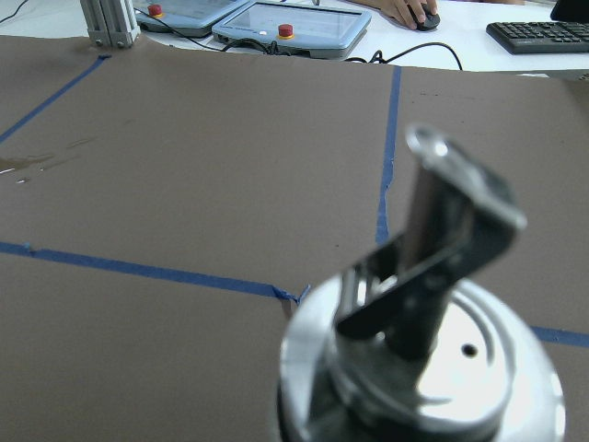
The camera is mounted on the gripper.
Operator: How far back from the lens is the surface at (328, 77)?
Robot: It's about 549 mm away.
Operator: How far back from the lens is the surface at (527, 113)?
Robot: It's about 480 mm away.
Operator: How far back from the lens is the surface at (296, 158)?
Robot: It's about 416 mm away.
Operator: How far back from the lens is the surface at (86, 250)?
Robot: It's about 326 mm away.
